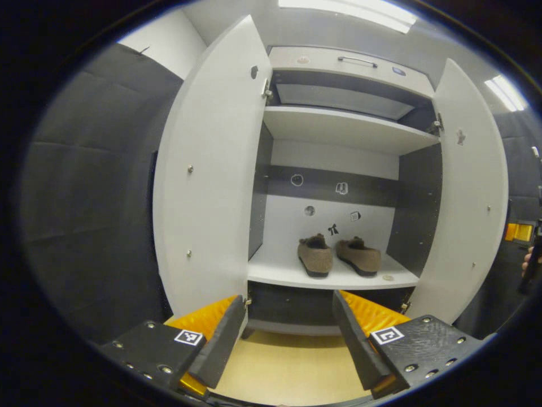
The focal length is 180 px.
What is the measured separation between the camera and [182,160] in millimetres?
162

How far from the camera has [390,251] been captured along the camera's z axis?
0.556 meters

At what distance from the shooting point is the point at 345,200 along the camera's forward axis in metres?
0.607

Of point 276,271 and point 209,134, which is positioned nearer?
point 209,134

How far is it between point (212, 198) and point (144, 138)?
945mm

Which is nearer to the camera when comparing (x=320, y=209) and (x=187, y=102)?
(x=187, y=102)

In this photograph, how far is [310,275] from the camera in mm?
427

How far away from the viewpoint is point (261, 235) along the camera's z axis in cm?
63.6

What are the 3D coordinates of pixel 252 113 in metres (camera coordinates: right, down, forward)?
(-0.041, -0.212, 0.331)

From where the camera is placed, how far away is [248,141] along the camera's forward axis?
34.4cm

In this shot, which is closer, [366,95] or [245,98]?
[245,98]

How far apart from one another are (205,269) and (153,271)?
0.919m

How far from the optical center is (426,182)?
40.8 cm

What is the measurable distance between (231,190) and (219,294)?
0.207 meters

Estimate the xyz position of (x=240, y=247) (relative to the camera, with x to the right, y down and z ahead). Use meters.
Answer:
(-0.066, 0.106, 0.370)

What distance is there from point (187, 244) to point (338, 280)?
380 mm

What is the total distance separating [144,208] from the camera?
0.826 meters
